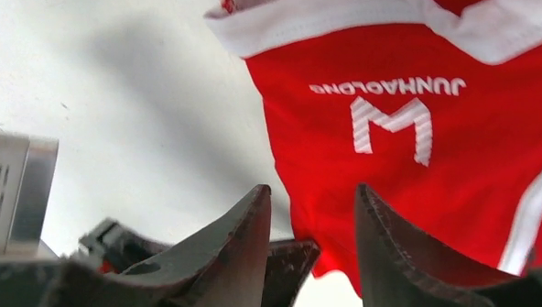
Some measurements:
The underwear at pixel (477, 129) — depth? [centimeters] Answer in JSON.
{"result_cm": 14.5}
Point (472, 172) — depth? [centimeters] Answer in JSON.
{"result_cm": 15.7}
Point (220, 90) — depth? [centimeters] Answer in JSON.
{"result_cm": 20.3}
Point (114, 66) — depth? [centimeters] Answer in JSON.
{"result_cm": 23.4}
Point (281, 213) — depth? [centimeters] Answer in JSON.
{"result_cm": 24.6}
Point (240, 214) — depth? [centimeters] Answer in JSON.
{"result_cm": 10.8}
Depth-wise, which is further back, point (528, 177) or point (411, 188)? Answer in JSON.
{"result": "point (411, 188)"}
